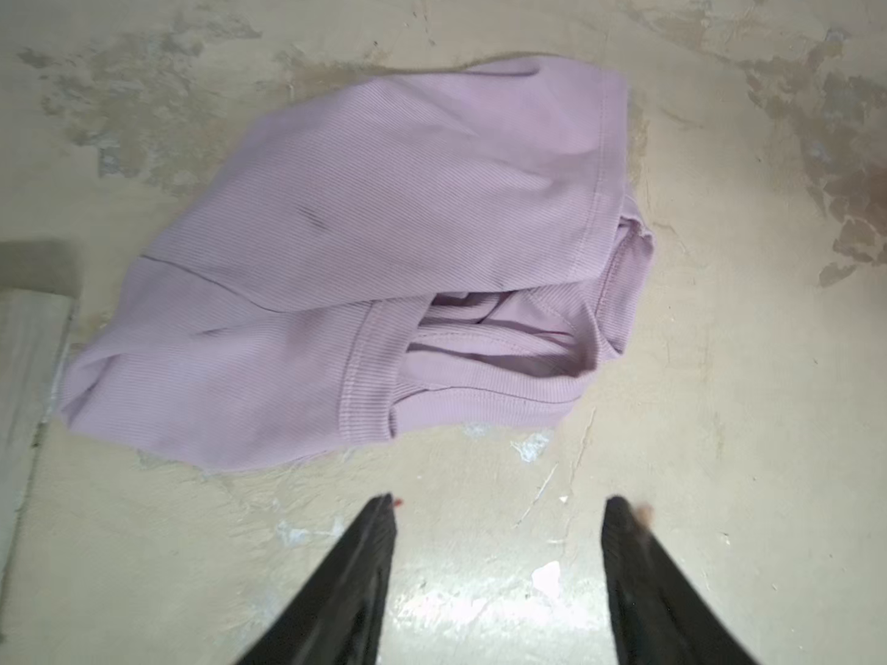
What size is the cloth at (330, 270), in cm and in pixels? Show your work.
Physical size ~ 29.6 cm
Edges: (119, 301), (645, 225)
Size in pixels = sqrt((645 - 119)**2 + (301 - 225)**2) = 531 px
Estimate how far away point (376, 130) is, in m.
0.217
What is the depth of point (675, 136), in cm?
29.9
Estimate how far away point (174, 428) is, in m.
0.210
